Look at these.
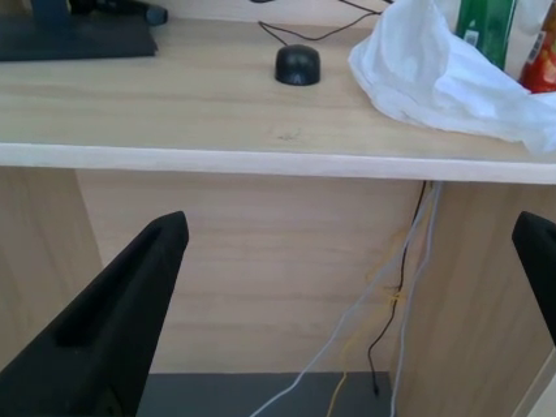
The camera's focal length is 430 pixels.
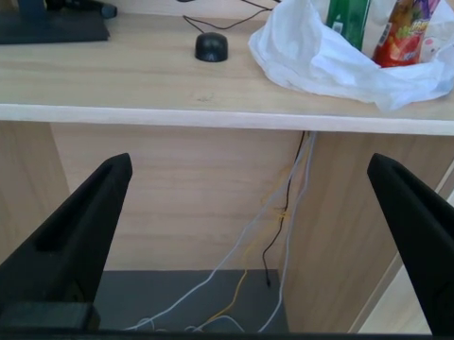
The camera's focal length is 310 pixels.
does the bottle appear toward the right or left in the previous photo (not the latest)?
right
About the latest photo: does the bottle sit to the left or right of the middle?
right
